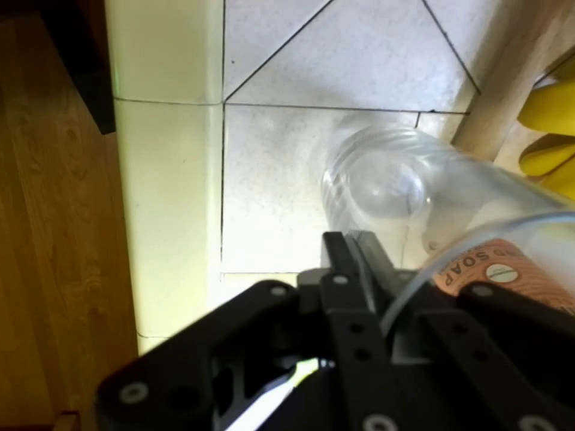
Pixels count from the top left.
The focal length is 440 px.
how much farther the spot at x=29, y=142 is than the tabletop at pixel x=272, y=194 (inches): 33
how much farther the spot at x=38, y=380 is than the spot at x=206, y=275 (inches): 47
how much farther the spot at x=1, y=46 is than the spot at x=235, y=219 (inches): 28
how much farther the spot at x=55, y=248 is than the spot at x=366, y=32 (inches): 40
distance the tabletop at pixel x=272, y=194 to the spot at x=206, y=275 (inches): 3
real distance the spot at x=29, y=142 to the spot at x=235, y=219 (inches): 42
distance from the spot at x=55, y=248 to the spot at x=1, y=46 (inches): 22
